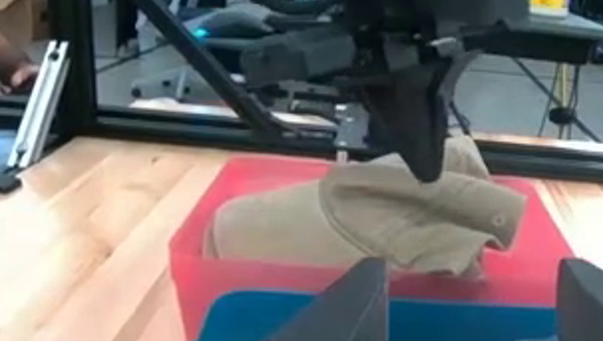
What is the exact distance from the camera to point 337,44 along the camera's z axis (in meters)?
0.31

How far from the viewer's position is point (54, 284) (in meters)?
0.50

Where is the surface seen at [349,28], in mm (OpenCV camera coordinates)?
(25, -70, 319)

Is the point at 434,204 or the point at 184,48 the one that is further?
the point at 184,48

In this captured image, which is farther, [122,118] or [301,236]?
[122,118]

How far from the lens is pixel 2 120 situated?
90.0 centimetres

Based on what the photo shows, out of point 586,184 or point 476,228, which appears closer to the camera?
point 476,228

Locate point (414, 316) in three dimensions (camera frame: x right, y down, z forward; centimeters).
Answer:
(6.1, 7.8, 33.9)

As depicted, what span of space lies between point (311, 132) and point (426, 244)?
432 mm

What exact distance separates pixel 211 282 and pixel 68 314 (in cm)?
13.2

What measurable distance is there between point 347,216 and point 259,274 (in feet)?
0.20

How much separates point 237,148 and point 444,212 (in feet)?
1.45

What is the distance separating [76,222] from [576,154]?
0.58 metres

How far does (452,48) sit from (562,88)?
3.428 ft

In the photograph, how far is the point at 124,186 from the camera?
0.68m

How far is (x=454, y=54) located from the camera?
0.35 m

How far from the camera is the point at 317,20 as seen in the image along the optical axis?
12.86 inches

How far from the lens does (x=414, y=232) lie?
388 mm

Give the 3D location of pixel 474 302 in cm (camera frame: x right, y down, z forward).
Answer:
(9.6, 7.3, 34.7)

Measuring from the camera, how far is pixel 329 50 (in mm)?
308

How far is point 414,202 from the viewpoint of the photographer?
1.286 ft
